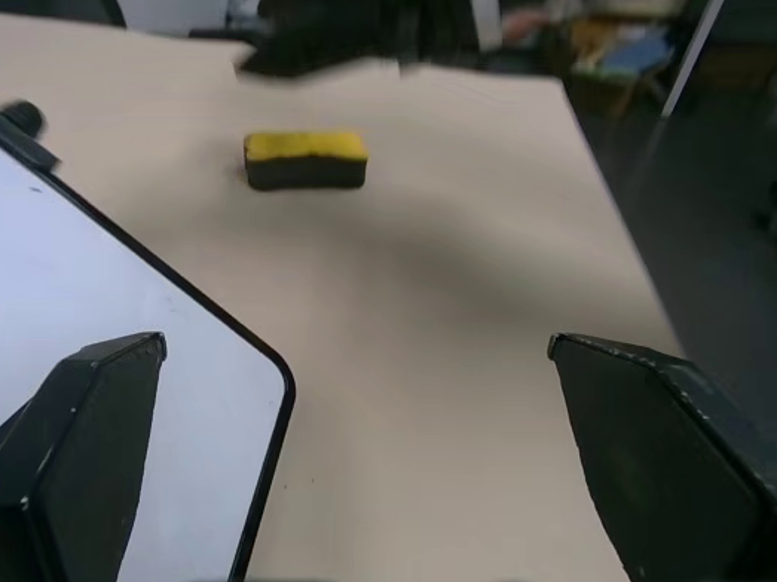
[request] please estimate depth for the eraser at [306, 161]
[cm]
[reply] 32.6 centimetres
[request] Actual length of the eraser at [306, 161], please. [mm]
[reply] 69 millimetres
